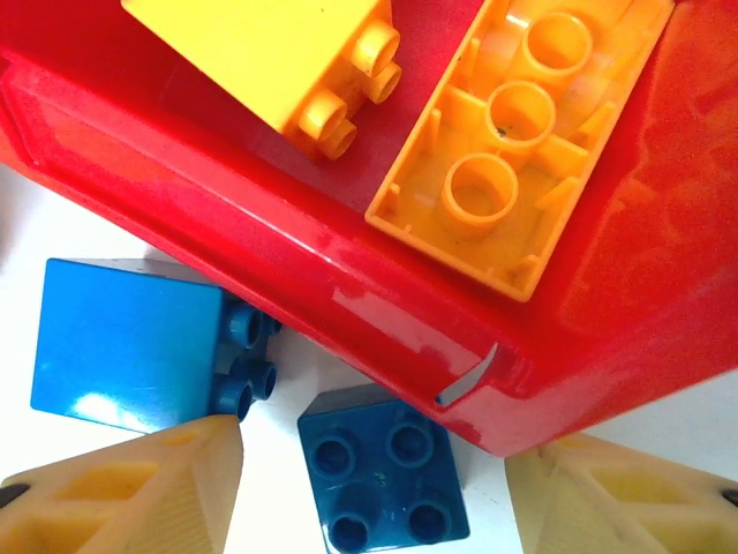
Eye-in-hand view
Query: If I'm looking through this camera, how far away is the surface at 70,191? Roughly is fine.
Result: 9 cm
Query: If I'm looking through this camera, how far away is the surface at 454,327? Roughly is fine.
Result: 7 cm
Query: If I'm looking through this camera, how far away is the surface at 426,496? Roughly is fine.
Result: 9 cm
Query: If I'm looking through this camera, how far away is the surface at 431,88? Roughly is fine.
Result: 11 cm
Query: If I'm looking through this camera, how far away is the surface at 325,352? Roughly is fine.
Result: 12 cm
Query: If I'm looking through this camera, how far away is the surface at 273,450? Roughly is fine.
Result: 12 cm
